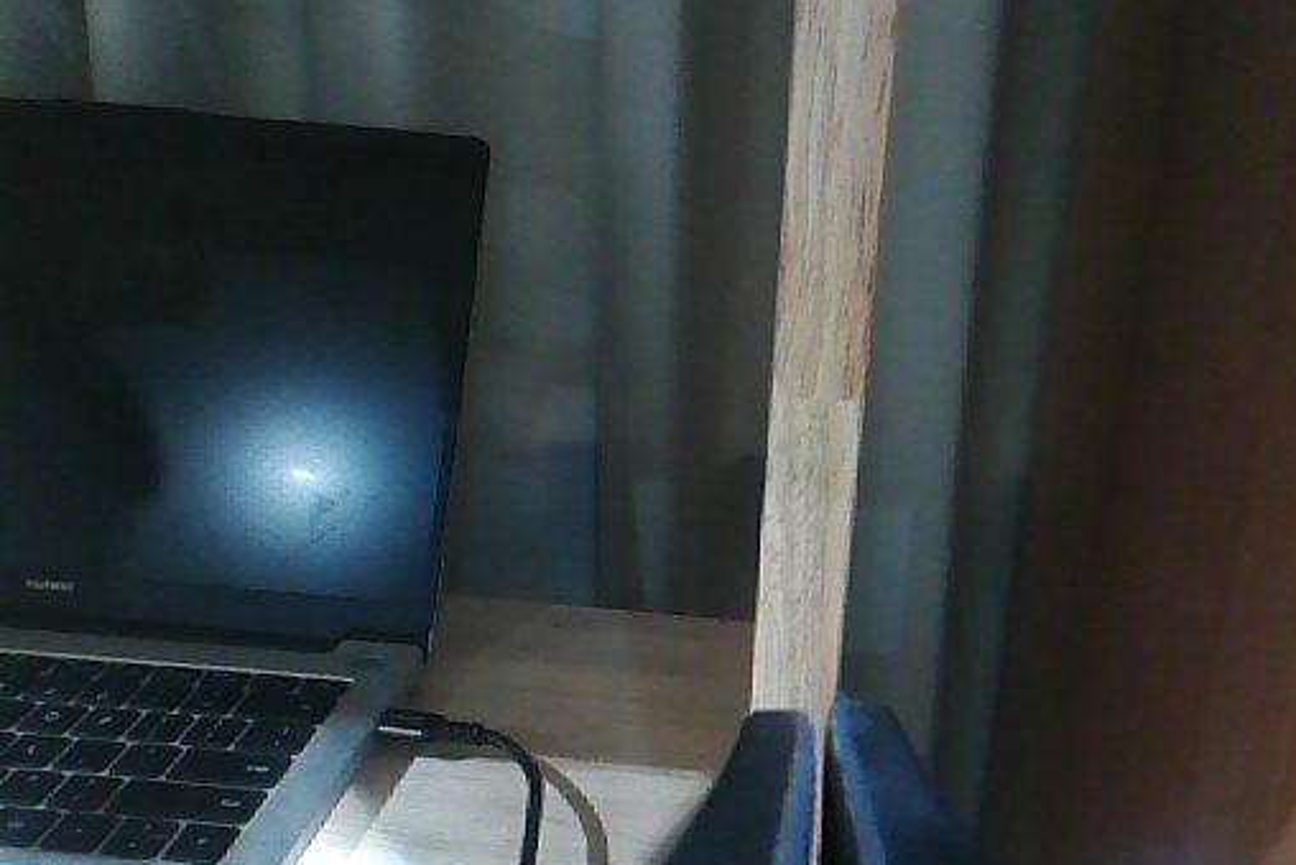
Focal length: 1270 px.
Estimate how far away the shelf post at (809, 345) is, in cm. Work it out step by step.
Actual size ≈ 1.7 cm
Edge pixels: (775, 342), (869, 351)
Size in the image = √((869 - 775)² + (351 - 342)²) = 94 px
Distance = focal length × actual size / size in the image = 1270 × 1.7 / 94 = 23.0 cm
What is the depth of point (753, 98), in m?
0.641
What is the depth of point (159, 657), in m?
0.508
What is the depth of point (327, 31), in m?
0.624
